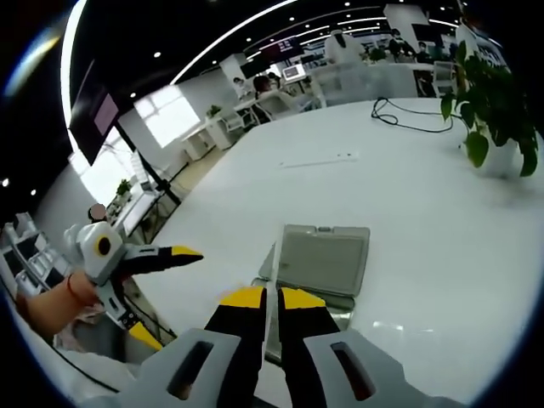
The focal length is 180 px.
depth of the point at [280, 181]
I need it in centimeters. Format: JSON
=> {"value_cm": 52.4}
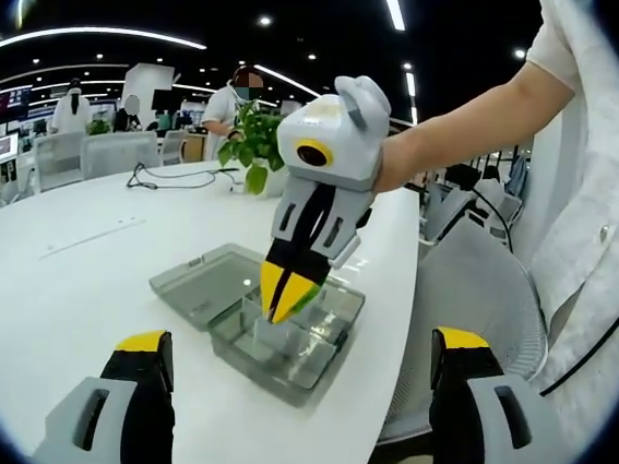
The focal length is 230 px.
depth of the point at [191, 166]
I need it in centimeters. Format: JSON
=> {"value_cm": 105.0}
